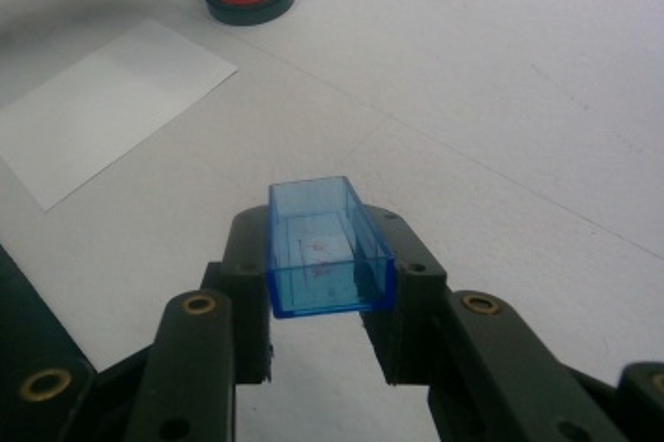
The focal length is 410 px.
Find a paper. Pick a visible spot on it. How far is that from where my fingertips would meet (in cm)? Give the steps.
Where the fingertips would meet: pixel (310, 240), depth ≈ 11.2 cm
Paper: pixel (85, 118), depth ≈ 26.2 cm
Forward = object depth - fingertip depth = 26.2 - 11.2 = 15.0 cm
Right of the fingertips ≈ -13.4 cm
Down from the fingertips ≈ -7.0 cm
Total distance = sqrt(forward^2 + right^2 + down^2) = sqrt(15.0^2 + (-13.4)^2 + (-7.0)^2) = 21.3 cm
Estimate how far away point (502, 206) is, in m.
0.20
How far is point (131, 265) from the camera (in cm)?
20.3
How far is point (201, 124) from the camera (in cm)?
24.8
